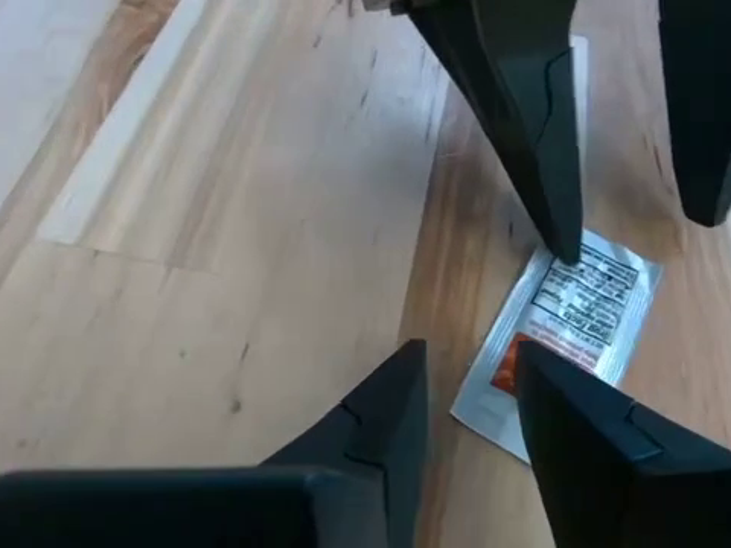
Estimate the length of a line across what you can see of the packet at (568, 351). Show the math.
Physical span ≈ 3.0 cm
Edges: (498, 315), (620, 378)
Apparent span = √((620 - 498)² + (378 - 315)²) = 137 px
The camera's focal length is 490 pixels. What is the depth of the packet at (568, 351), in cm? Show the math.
Distance = focal length × physical span / apparent span = 490 × 3.0 / 137 = 10.7 cm
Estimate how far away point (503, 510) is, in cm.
9.3
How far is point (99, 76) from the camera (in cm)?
11.5
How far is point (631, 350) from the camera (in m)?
0.11
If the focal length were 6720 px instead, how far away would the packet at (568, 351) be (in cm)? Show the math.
Distance = focal length × physical span / apparent span = 6720 × 3.0 / 137 = 147.2 cm
